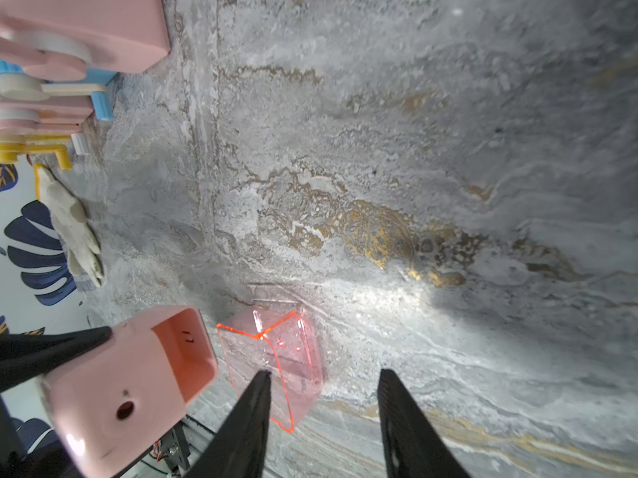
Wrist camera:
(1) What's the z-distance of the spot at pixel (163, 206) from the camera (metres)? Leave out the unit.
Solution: 0.242
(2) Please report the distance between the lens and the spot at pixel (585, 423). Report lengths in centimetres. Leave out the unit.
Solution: 9.2
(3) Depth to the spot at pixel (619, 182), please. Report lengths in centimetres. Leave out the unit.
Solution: 7.2
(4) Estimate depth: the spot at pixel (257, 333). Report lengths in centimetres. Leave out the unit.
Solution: 18.7
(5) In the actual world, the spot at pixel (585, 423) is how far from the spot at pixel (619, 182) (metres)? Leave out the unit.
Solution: 0.078
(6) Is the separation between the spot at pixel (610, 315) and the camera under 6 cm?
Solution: no
